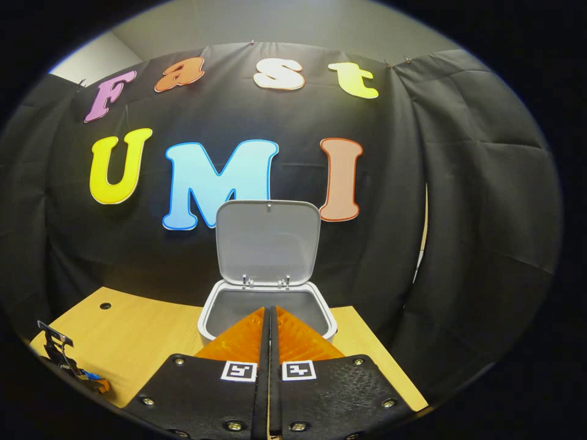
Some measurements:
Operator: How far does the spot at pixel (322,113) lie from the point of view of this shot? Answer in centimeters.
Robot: 58.6 centimeters or so.
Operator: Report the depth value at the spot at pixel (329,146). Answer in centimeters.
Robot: Maybe 59.4 centimeters.
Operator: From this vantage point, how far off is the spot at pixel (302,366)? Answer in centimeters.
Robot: Roughly 6.0 centimeters.
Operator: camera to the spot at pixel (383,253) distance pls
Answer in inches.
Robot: It's 27.0 inches away.
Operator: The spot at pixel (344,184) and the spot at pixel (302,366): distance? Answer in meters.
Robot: roughly 0.620 meters
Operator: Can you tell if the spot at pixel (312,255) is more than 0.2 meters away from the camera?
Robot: Yes.
